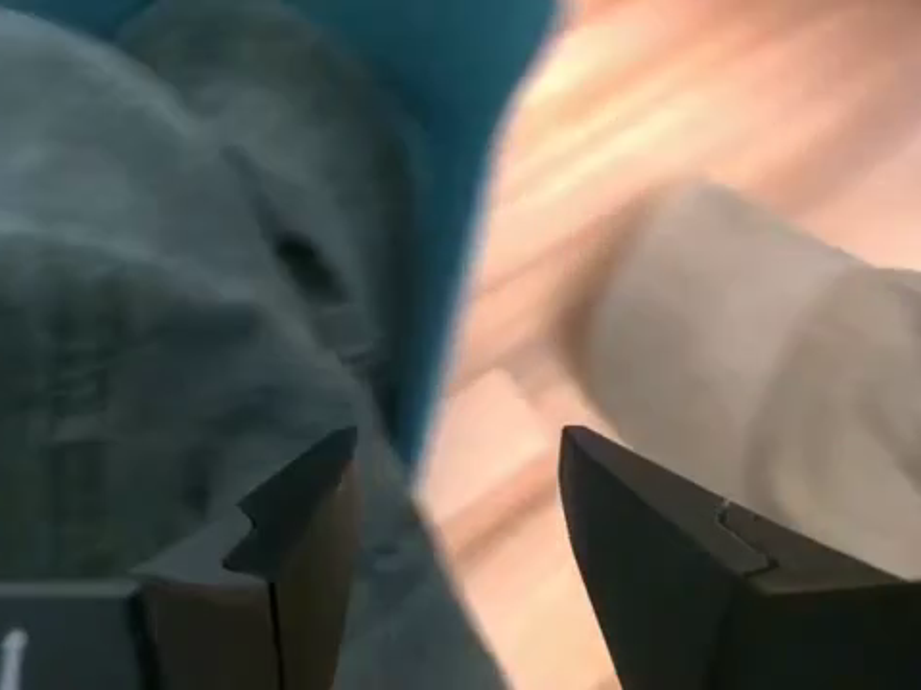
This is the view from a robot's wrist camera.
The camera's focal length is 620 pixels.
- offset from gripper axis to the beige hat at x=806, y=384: right by 14.4 centimeters; down by 3.8 centimeters
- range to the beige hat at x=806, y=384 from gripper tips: 19.4 centimeters
